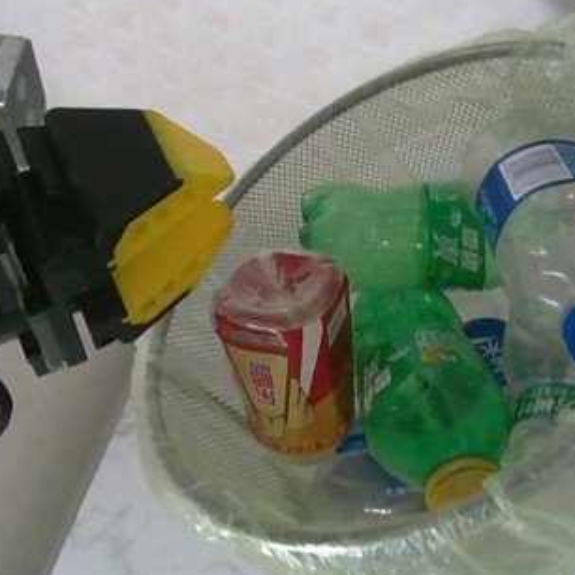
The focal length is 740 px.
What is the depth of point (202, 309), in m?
0.411
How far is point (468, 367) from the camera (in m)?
0.315
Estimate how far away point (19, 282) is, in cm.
24.7
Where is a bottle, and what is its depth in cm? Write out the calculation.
Pixel: (433, 403)
Endpoints: (365, 423), (480, 356)
Size in the image = √((480 − 365)² + (423 − 356)²) = 133 px
Real size ≈ 5.8 cm
Depth = focal length × real size / size in the image = 740 × 5.8 / 133 = 32.3 cm
